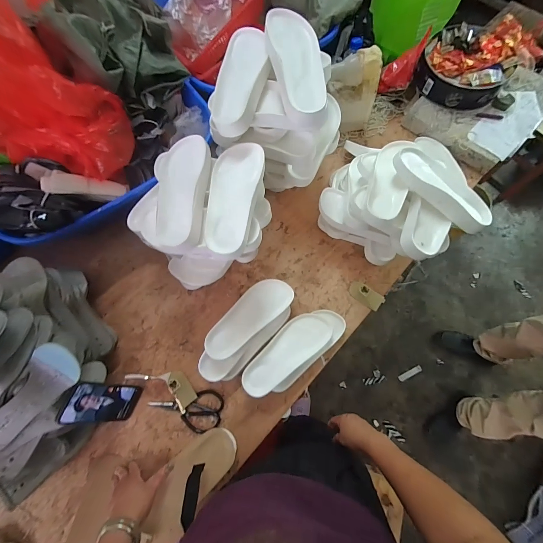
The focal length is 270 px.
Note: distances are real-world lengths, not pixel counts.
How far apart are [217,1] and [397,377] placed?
158.0 cm

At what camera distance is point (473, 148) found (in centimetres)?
79.2

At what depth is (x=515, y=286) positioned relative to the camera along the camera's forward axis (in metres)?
1.415

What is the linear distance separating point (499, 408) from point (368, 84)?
3.999 ft

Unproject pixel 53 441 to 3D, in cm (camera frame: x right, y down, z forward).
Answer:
(-45.8, 35.8, 56.4)

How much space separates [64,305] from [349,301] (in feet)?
2.189

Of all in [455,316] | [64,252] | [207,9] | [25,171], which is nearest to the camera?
[25,171]

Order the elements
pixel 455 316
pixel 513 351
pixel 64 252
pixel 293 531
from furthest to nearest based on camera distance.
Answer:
pixel 455 316 > pixel 513 351 > pixel 64 252 > pixel 293 531

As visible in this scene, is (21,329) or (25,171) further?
(25,171)

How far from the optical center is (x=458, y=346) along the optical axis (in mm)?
1289

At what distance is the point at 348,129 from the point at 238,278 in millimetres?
613

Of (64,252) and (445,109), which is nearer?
(64,252)

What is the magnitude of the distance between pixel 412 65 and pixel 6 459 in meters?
1.384

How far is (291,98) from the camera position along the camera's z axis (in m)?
0.481

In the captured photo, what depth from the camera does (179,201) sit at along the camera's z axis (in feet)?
1.646

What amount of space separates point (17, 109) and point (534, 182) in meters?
2.248

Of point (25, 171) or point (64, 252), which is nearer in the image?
point (25, 171)

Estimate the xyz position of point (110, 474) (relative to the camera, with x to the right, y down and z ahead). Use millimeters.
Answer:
(-357, 449, 595)

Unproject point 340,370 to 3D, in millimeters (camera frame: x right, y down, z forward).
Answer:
(340, 484, 1319)

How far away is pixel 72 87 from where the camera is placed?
49.9 cm

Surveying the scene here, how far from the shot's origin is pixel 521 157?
64.45 inches

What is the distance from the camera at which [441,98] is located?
82.1 cm

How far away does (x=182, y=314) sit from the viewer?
0.710 meters
